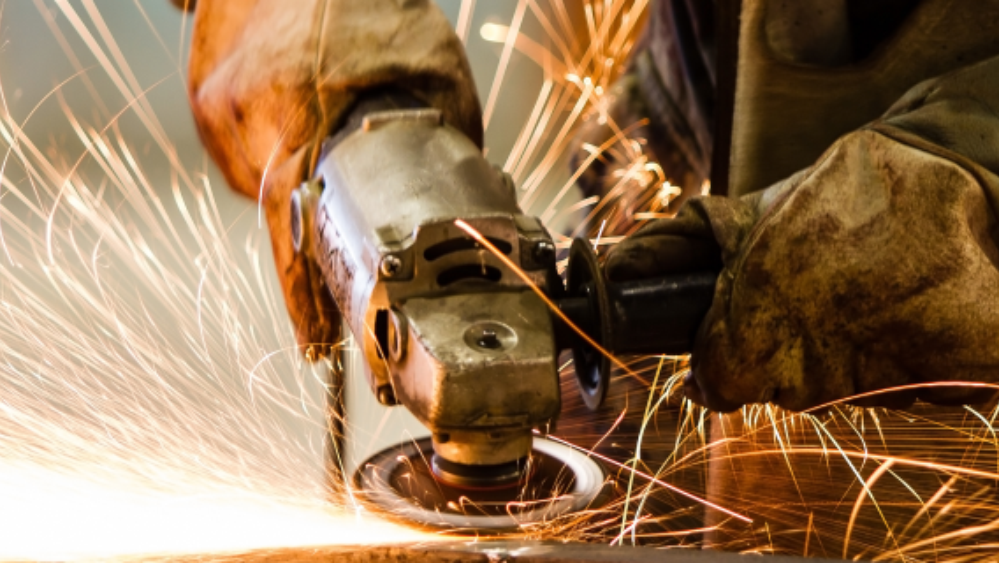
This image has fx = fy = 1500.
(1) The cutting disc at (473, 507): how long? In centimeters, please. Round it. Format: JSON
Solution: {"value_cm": 13}
